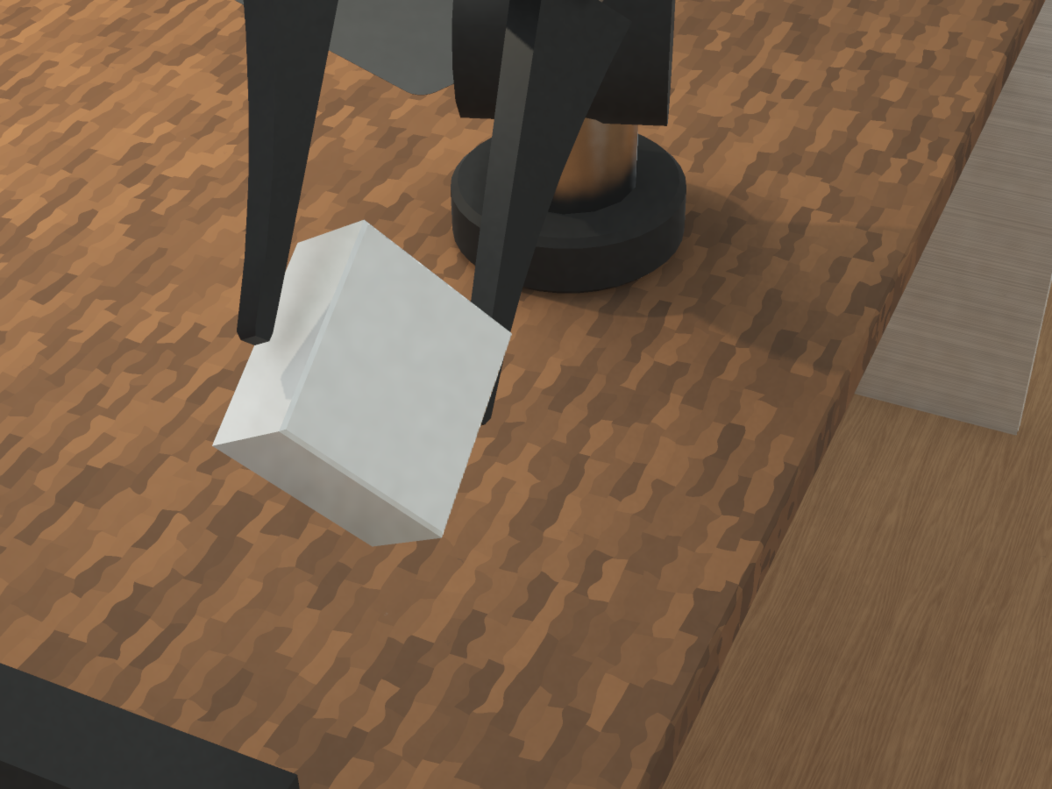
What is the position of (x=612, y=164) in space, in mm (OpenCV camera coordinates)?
(45, -120, 885)

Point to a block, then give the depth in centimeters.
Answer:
(366,388), 35.4 centimeters

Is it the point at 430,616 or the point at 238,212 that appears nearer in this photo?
the point at 430,616

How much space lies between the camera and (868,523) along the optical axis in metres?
1.883

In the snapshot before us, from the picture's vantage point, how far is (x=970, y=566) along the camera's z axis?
182.9 cm

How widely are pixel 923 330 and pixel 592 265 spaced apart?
116.1cm

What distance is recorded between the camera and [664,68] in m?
0.824

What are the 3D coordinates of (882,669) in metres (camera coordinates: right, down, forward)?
(0.360, 0.278, 1.717)

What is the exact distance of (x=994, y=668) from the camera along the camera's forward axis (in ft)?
5.629

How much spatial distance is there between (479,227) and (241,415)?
54.9 centimetres

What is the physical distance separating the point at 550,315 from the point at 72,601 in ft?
0.953

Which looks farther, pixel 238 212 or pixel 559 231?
pixel 238 212

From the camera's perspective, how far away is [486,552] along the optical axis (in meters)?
0.748

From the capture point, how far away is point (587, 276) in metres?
0.889

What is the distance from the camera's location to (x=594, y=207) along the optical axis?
35.23 inches

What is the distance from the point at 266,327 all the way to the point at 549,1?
12.3cm

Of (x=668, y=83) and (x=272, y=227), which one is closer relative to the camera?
(x=272, y=227)

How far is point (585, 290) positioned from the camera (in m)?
0.894
